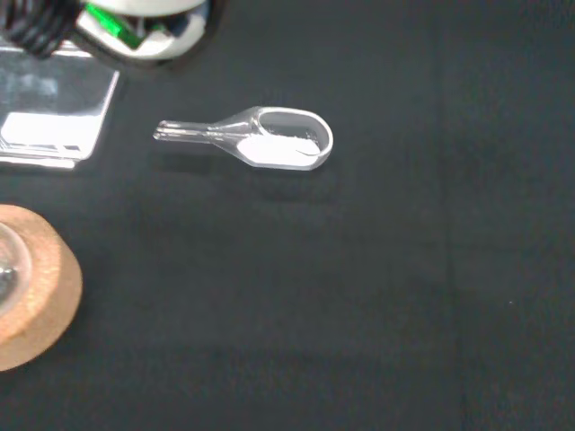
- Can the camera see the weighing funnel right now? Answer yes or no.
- yes
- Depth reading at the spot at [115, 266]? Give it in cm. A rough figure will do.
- 30 centimeters
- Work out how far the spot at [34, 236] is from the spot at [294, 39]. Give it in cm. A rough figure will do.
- 22 centimeters
